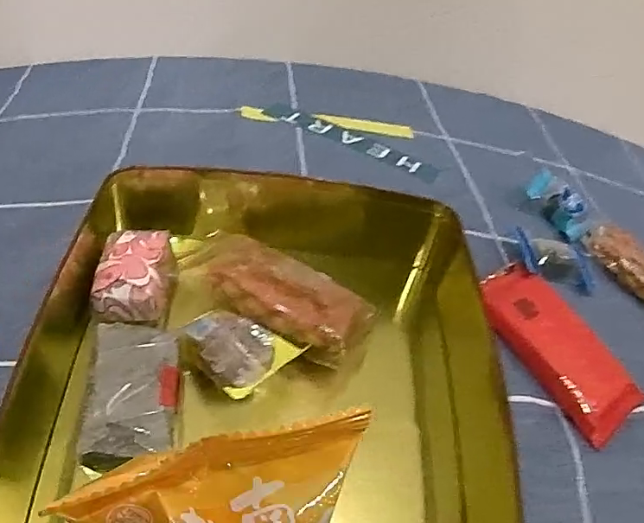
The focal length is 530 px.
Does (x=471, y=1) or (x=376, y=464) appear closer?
(x=376, y=464)

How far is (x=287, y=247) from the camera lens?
0.955 ft

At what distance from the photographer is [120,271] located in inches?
9.04

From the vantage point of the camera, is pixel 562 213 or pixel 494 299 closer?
pixel 494 299

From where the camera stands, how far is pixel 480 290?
22.5 cm

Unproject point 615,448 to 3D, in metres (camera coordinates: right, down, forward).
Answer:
(0.158, 0.084, 0.238)

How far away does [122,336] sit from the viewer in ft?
0.66

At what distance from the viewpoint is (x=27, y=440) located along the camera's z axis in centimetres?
16.1

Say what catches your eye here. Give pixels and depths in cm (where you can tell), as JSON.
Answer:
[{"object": "pink wrapped block", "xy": [134, 276], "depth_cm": 22.8}, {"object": "gold rectangular tin tray", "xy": [449, 372], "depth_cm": 24.7}, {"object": "grey foil pack", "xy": [129, 401], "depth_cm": 17.9}, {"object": "clear-wrapped orange bar", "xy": [290, 298]}]

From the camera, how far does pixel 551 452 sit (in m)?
0.23

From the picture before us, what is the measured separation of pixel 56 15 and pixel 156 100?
0.521 ft

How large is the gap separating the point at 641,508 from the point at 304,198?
0.23 metres

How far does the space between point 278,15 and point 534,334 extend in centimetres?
36.1

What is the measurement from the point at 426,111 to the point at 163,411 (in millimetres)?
374

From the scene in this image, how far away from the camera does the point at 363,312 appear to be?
242 millimetres

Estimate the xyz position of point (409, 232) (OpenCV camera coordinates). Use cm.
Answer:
(4.6, -1.6, 28.0)

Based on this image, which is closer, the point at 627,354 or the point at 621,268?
the point at 627,354

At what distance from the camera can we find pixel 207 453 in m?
0.10
